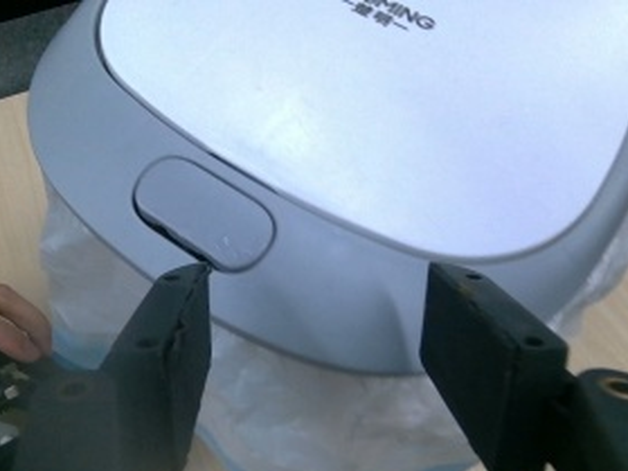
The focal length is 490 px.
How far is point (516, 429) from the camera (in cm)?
7.2
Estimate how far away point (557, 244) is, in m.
0.13
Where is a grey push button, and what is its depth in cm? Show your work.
Position in the image: (208, 217)
Edge pixels: (182, 247), (225, 180)
Span in the image = sqrt((225 - 182)**2 + (247 - 180)**2) = 80 px
Real span ~ 2.1 cm
Depth = focal length * real span / span in the image = 490 * 2.1 / 80 = 12.9 cm
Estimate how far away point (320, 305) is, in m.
0.12
